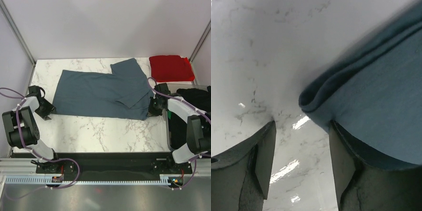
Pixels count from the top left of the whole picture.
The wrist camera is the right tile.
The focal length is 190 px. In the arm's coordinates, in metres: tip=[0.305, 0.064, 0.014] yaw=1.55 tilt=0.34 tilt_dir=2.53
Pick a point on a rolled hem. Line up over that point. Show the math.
Rolled hem: pixel (377, 97)
Spot straight below the gripper: (300, 120)
Error right in the image ~ 0.063 m
Error up in the image ~ 0.017 m
Image right, in the arm's axes = (cos(yaw), sin(yaw)) = (cos(1.55), sin(1.55)) = (0.021, 1.000)
Image up, in the arm's axes = (-sin(yaw), cos(yaw)) = (-1.000, 0.021)
Move = error right * image right + error up * image up = 0.063 * (0.021, 1.000) + 0.017 * (-1.000, 0.021) = (-0.016, 0.063) m
Target = tip + move = (0.305, 0.064) + (-0.016, 0.063) = (0.289, 0.127) m
Distance to move = sqrt((-0.016)**2 + 0.063**2) = 0.065 m
Already lined up (within 0.02 m)? 0.065 >= 0.02, so no
